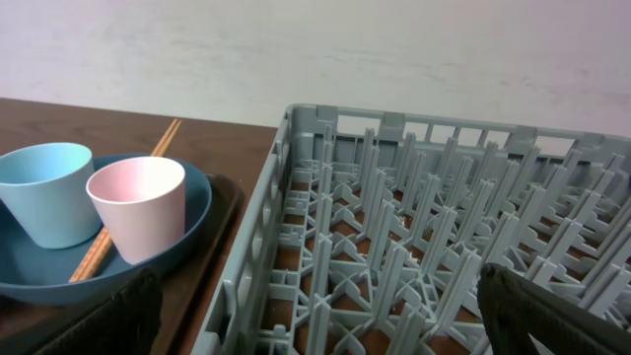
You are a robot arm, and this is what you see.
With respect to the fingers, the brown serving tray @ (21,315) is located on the left.
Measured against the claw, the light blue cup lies left.
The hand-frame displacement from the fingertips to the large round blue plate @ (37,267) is 251 mm left, 124 mm down and 154 mm forward.
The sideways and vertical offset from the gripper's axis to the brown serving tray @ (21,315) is 232 mm left and 134 mm down.
